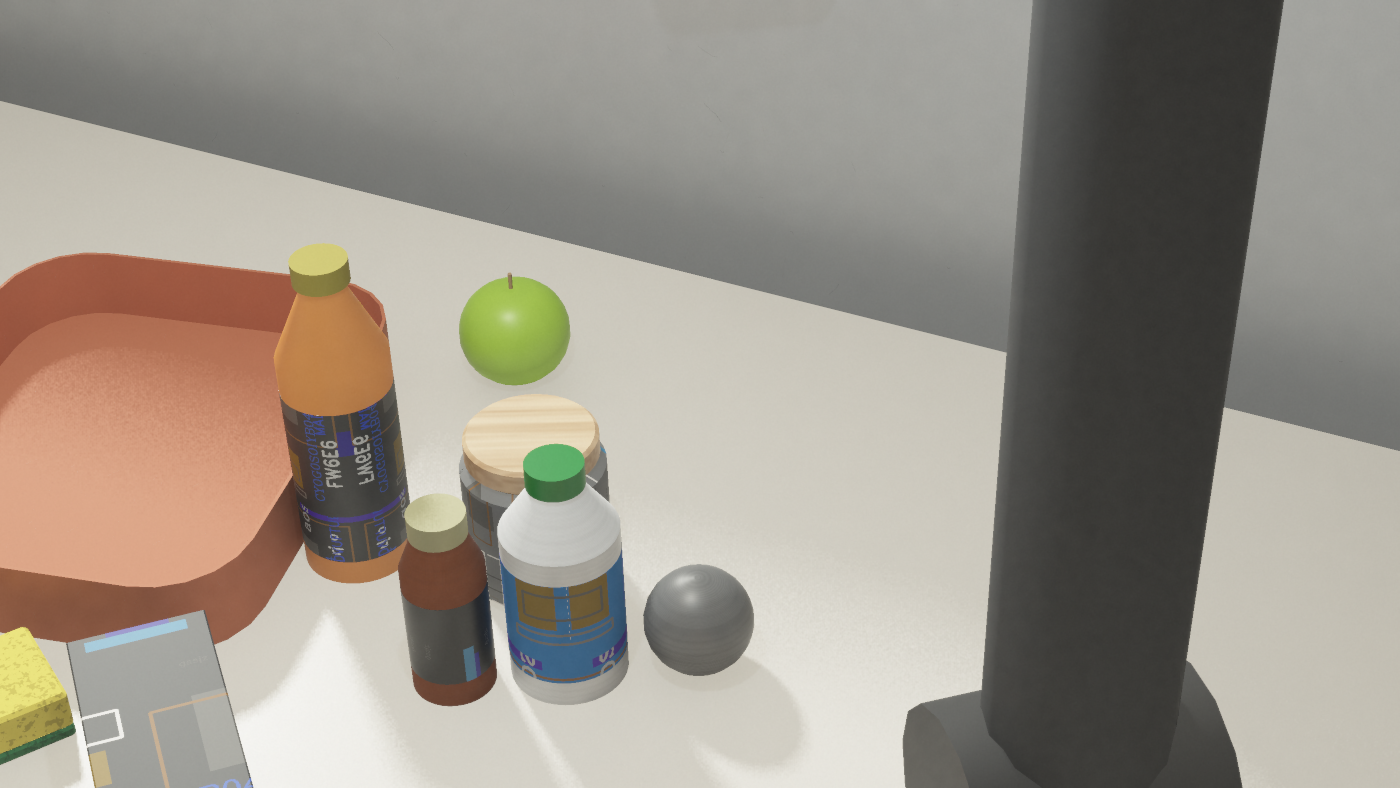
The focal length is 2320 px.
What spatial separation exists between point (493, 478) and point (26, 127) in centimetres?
66.7

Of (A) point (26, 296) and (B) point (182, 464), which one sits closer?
(B) point (182, 464)

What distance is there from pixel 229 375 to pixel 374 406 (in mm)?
246

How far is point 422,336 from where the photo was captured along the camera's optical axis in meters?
1.45

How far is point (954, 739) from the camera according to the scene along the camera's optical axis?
93.9cm

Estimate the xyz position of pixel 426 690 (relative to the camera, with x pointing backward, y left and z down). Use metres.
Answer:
(-1.177, 0.139, 0.151)

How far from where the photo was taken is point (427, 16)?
61.75 inches

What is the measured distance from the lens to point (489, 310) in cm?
136.7

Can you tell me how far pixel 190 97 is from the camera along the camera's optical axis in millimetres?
1715

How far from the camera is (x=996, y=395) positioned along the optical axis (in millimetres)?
1381

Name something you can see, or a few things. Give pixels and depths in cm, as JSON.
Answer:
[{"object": "ball", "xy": [698, 620], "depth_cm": 115.6}, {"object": "tray", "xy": [143, 444], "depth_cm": 136.0}]

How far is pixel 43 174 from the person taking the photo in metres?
1.62

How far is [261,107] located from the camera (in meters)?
1.69

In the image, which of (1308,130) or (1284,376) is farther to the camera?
(1284,376)

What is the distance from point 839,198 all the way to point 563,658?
0.45m

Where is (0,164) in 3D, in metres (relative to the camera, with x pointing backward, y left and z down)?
(-1.635, 0.493, -0.162)

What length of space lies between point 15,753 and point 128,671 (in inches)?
3.66
